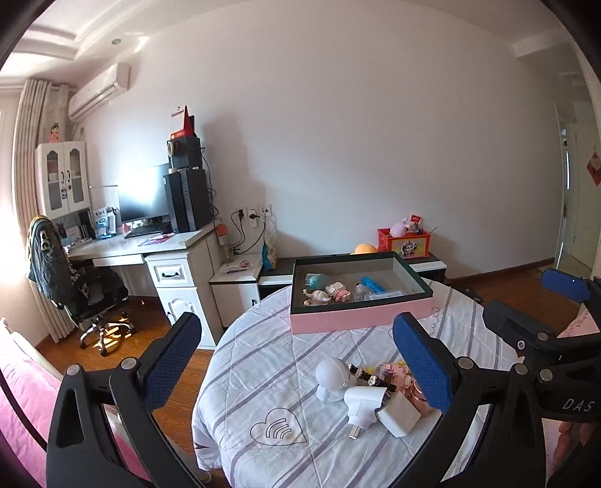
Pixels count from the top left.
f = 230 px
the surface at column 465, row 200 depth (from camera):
4.8 feet
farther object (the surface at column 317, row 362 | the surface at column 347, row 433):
the surface at column 317, row 362
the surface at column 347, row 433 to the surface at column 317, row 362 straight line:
0.5 feet
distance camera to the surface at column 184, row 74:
4.2 feet
